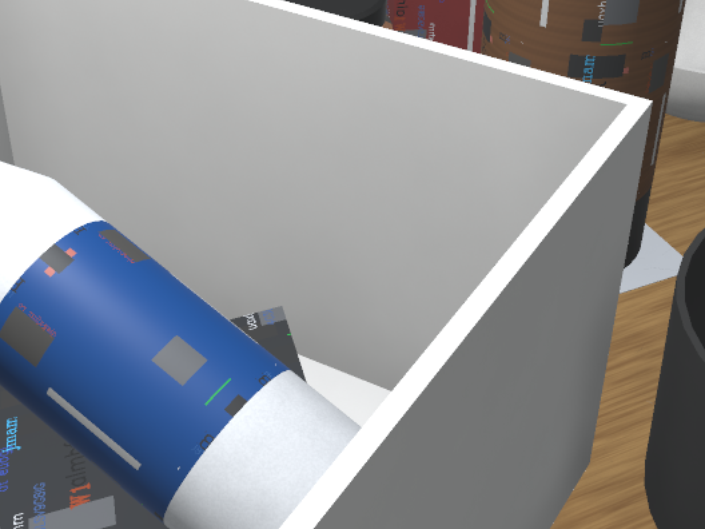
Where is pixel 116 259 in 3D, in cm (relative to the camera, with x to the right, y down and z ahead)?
(-7.1, -0.1, 39.0)

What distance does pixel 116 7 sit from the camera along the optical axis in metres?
0.53

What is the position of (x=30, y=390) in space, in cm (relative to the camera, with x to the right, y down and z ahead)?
(-9.5, 3.7, 38.5)

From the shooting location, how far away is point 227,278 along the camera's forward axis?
1.905ft

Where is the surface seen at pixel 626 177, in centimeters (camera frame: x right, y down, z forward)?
(9.1, -2.9, 43.5)

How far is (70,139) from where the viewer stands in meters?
0.58

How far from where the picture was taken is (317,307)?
56.1 cm

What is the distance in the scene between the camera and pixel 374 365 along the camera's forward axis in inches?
22.10

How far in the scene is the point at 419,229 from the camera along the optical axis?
0.51m

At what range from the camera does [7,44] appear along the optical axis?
0.57m

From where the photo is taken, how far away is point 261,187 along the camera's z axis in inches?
21.23

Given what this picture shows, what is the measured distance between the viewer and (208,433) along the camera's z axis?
368 mm
